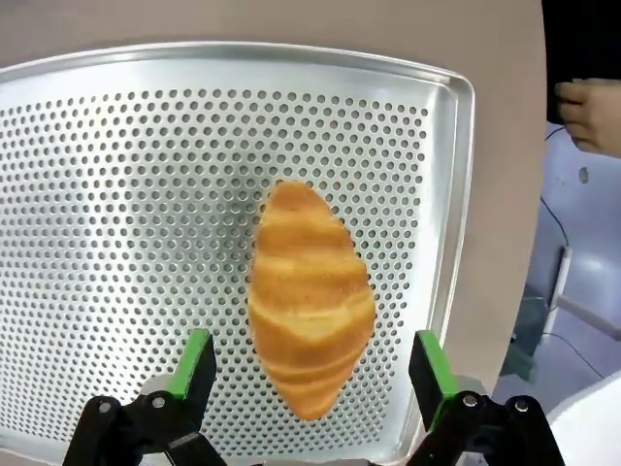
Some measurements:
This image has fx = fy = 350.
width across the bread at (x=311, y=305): 0.064 m.
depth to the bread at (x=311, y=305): 0.161 m.
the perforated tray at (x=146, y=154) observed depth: 0.173 m.
